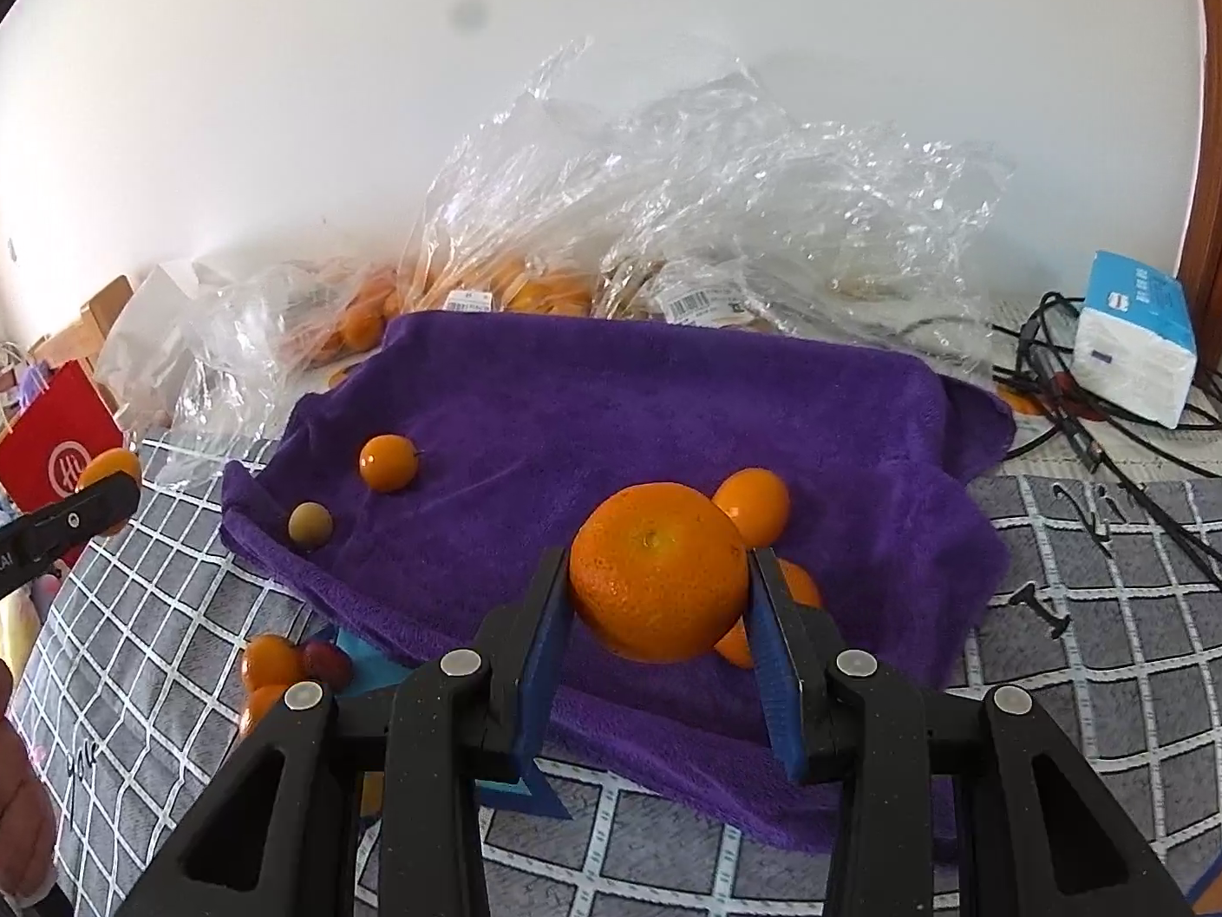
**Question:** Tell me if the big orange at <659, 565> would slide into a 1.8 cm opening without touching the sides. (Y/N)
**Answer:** N

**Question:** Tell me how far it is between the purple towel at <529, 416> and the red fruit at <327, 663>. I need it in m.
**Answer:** 0.175

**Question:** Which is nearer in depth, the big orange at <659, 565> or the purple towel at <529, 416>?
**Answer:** big orange

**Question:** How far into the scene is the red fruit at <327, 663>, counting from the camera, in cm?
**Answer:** 17.8

